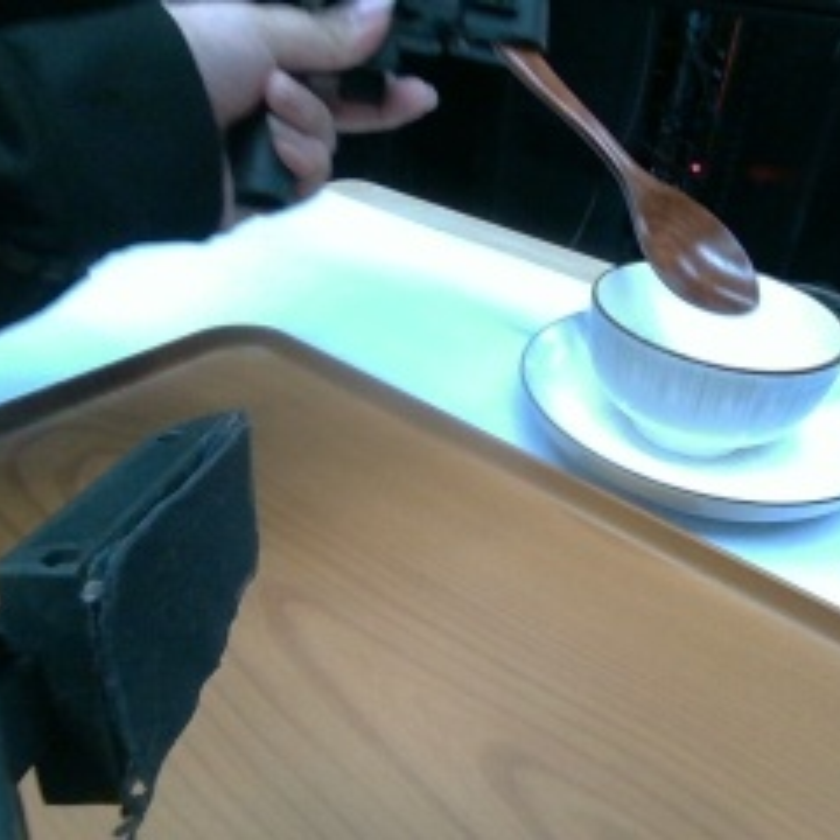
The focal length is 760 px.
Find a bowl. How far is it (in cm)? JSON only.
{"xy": [712, 379], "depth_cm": 30.3}
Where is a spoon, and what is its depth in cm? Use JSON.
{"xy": [687, 243], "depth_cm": 33.1}
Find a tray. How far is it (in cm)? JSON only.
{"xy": [519, 670], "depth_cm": 25.3}
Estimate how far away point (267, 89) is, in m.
0.274
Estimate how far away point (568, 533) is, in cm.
31.4
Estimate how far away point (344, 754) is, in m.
0.222
